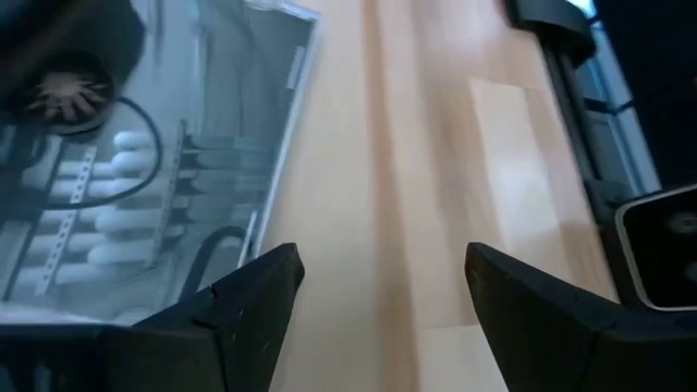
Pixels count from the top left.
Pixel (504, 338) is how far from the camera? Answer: 0.084 m
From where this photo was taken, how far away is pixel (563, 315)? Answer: 0.064 m
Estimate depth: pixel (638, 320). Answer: 0.061 m
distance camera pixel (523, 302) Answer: 0.076 m
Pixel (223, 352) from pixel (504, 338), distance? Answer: 0.064 m
